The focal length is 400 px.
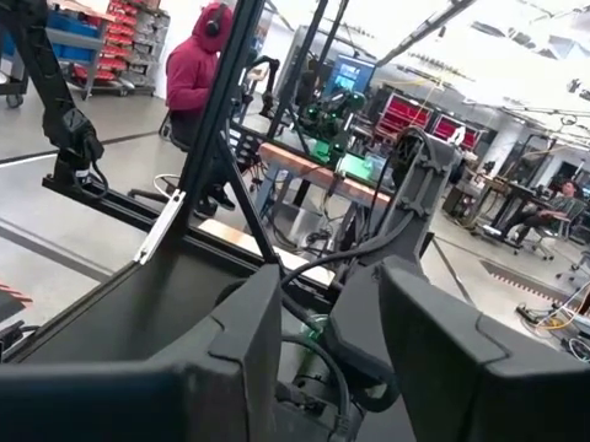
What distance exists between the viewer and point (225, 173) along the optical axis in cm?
73.7

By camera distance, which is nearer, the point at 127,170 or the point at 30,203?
the point at 30,203

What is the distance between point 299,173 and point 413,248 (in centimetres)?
168.1

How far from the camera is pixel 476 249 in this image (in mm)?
5110

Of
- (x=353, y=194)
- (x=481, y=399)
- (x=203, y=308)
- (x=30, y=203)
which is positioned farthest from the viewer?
(x=30, y=203)

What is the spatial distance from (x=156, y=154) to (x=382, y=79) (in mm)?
3100

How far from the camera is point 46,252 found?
2038mm

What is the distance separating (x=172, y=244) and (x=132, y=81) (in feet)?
18.845

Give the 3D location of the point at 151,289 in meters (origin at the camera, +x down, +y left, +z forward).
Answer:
(0.105, 0.221, 0.610)

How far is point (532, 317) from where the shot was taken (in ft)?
11.904

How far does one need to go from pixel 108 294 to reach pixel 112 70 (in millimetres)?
5598

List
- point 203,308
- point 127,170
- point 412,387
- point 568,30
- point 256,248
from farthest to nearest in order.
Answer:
point 568,30 > point 127,170 > point 256,248 > point 203,308 > point 412,387

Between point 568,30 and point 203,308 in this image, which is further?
point 568,30

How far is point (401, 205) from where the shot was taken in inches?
15.27

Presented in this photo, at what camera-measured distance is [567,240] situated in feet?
17.236

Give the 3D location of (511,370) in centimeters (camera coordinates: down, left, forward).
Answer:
(2.1, -3.0, 5.6)

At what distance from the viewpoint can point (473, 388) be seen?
0.061 metres

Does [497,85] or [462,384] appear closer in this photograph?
[462,384]

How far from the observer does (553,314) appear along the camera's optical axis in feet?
12.126

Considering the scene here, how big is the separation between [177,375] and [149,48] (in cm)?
651.9

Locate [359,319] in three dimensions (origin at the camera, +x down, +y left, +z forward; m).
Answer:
(0.068, -0.045, 0.278)

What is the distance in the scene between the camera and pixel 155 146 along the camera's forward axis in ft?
13.808

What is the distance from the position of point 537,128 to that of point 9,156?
5645 millimetres
